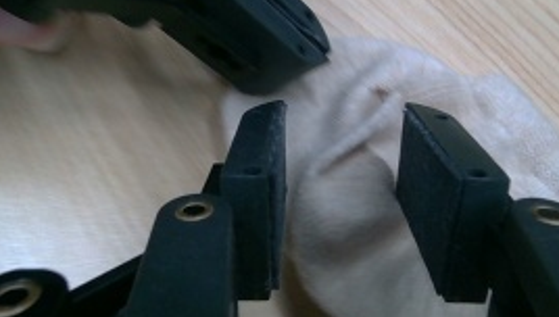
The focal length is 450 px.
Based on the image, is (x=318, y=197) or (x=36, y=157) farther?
(x=36, y=157)

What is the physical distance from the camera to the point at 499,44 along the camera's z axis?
15.1 cm

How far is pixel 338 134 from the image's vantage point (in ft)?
0.366

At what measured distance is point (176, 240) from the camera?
2.47 inches

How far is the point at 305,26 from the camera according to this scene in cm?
11.8

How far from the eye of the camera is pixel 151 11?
0.310 feet

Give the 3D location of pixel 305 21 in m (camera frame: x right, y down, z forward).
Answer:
(0.007, -0.036, 0.118)

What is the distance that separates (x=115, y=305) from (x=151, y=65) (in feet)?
0.291

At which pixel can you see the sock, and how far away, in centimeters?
(355,188), 10.1 centimeters

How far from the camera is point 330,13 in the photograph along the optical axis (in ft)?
0.499

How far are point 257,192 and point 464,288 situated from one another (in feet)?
0.129

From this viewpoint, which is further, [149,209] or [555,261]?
[149,209]

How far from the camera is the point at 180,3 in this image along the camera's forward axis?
0.315ft

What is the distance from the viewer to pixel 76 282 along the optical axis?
0.360 feet

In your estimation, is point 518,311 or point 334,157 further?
point 334,157

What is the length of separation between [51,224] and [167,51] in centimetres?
5.9

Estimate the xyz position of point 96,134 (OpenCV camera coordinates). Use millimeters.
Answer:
(-50, -7, 127)
